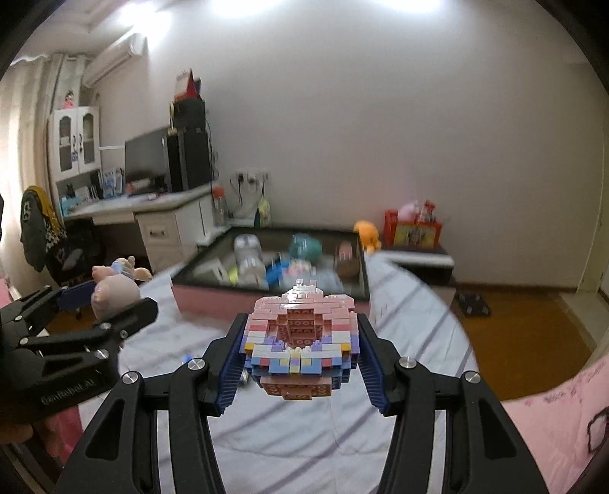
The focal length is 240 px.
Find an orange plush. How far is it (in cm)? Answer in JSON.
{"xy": [367, 232], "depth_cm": 120.2}
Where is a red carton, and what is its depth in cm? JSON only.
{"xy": [415, 228], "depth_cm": 121.7}
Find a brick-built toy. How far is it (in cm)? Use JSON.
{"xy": [300, 334], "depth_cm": 10.9}
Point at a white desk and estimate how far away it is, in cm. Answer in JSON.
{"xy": [152, 205], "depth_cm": 104.4}
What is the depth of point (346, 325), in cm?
9.6
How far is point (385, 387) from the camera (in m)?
0.066
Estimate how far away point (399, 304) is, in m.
0.337
